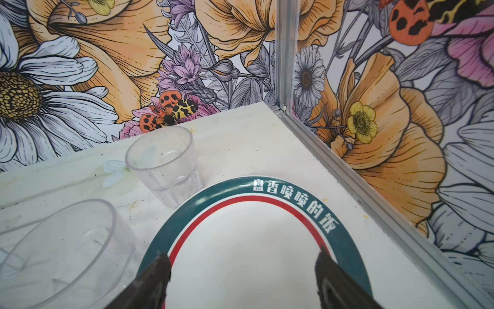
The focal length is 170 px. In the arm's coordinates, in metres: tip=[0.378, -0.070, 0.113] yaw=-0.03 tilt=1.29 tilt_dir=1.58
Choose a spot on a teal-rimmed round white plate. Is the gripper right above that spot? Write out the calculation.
Teal-rimmed round white plate: pixel (244, 238)
Spot straight below the gripper: (253, 300)
Gap right in the image ≈ -0.007 m
Gap up in the image ≈ 0.052 m
Image right, in the arm's axes = (cos(yaw), sin(yaw)) = (cos(-0.03), sin(-0.03)) = (1.000, -0.030)
Image up, in the arm's axes = (-sin(yaw), cos(yaw)) = (0.030, 1.000)
Move = gap right × image right + gap up × image up = -0.007 × (1.000, -0.030) + 0.052 × (0.030, 1.000) = (-0.005, 0.052) m
Target = tip + move = (0.378, -0.070) + (-0.005, 0.052) = (0.373, -0.018) m
Length of the move = √((-0.005)² + 0.052²) = 0.052 m
Lined up (within 0.02 m)? 0.052 ≥ 0.02, so no
